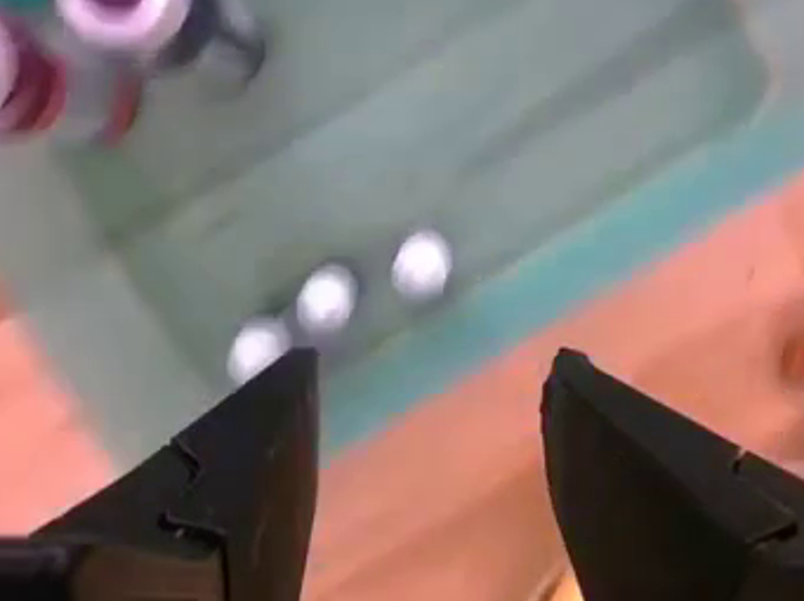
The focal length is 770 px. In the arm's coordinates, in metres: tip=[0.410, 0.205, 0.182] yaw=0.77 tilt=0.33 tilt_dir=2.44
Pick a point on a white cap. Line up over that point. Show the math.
White cap: at (123, 29)
Spot straight below the gripper: (420, 302)
Offset right in the image ≈ -0.072 m
Offset up in the image ≈ 0.072 m
Image right, in the arm's axes = (cos(yaw), sin(yaw)) = (cos(0.77), sin(0.77)) = (0.718, 0.696)
Image up, in the arm's axes = (-sin(yaw), cos(yaw)) = (-0.696, 0.718)
Move = offset right × image right + offset up × image up = -0.072 × (0.718, 0.696) + 0.072 × (-0.696, 0.718) = (-0.102, 0.002) m
Target = tip + move = (0.410, 0.205) + (-0.102, 0.002) = (0.308, 0.207) m
Distance to move = √((-0.102)² + 0.002²) = 0.102 m
Lined up before moving (within 0.02 m)? 0.102 ≥ 0.02, so no
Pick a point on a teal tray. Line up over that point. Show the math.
Teal tray: at (590, 12)
Spot straight below the gripper: (420, 302)
Offset right in the image ≈ 0.059 m
Offset up in the image ≈ 0.101 m
Image right, in the arm's axes = (cos(yaw), sin(yaw)) = (cos(0.77), sin(0.77)) = (0.718, 0.696)
Image up, in the arm's axes = (-sin(yaw), cos(yaw)) = (-0.696, 0.718)
Move = offset right × image right + offset up × image up = 0.059 × (0.718, 0.696) + 0.101 × (-0.696, 0.718) = (-0.028, 0.114) m
Target = tip + move = (0.410, 0.205) + (-0.028, 0.114) = (0.382, 0.319) m
Distance to move = √((-0.028)² + 0.114²) = 0.117 m
Lined up before moving (within 0.02 m)? 0.117 ≥ 0.02, so no
